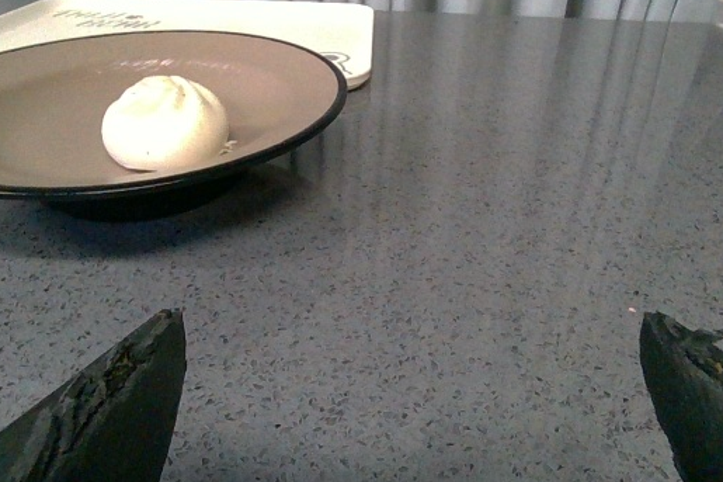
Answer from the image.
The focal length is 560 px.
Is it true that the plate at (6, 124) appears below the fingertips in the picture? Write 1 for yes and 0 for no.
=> 0
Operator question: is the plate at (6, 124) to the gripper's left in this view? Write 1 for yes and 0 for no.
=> 1
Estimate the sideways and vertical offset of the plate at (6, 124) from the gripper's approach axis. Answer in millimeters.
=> left: 194, down: 42
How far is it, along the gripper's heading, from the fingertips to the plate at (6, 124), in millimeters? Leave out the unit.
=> 200
